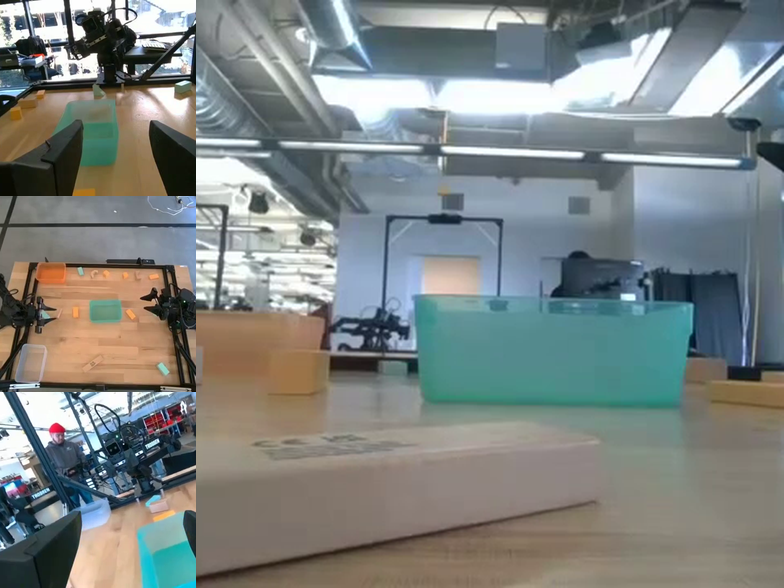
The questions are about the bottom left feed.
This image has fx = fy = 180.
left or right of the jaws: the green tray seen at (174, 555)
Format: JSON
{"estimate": "right"}

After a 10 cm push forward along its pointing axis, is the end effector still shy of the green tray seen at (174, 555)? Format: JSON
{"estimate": true}

